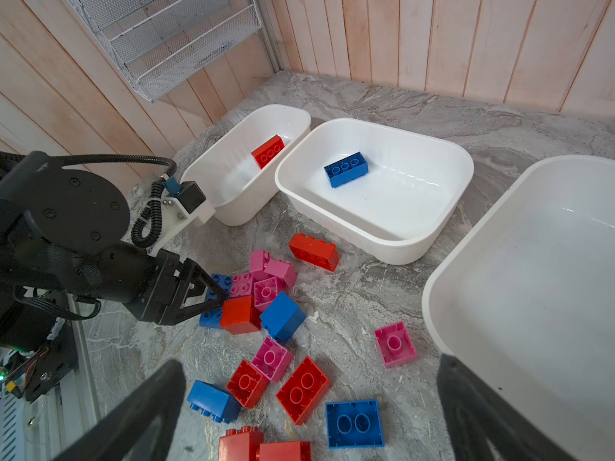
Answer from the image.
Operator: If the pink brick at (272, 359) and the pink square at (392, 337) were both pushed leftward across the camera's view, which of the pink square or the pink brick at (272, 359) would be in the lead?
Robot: the pink brick
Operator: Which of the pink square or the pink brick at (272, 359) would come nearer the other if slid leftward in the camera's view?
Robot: the pink square
